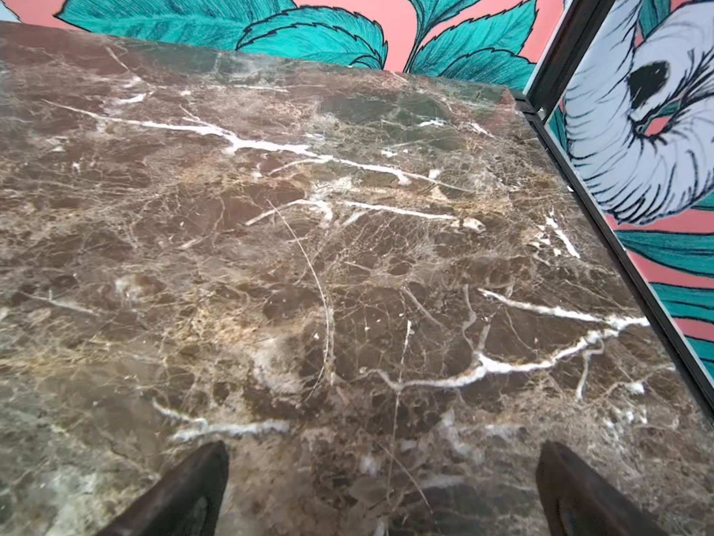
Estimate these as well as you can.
- Camera-to-black frame rail near (644, 292) range (meters)?
- 0.230 m.
- Camera-to-point at (308, 51) range (meters)?
- 0.383 m.
- Camera-to-point at (599, 242) range (meters)?
- 0.239 m.
